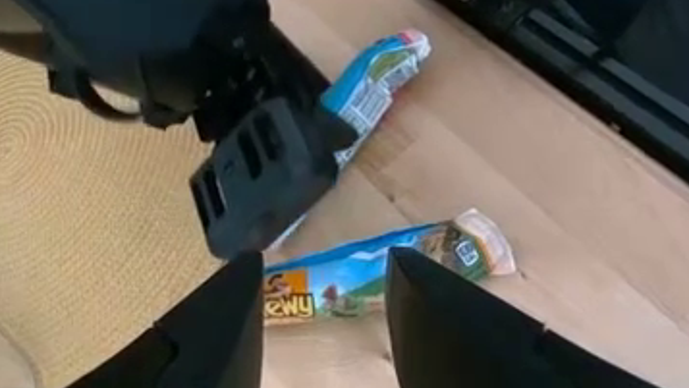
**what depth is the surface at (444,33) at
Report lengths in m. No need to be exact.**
Around 0.36 metres.

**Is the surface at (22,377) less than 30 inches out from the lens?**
yes

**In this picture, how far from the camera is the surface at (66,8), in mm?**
It's 131 millimetres away.

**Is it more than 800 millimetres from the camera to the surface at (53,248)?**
no

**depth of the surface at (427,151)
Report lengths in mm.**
Looks like 330 millimetres.

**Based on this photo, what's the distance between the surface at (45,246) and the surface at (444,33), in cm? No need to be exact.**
Approximately 27 centimetres.

